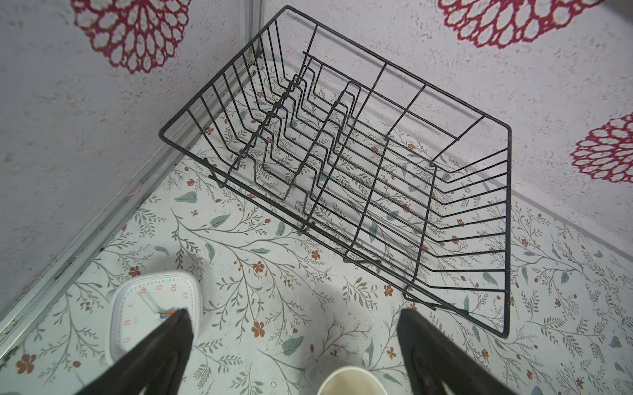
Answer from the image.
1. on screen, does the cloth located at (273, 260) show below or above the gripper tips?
Above.
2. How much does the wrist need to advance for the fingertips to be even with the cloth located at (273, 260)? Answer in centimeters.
18.9 cm forward.
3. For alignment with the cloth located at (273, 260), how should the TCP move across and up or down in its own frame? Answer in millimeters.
41 mm left, then 139 mm down.
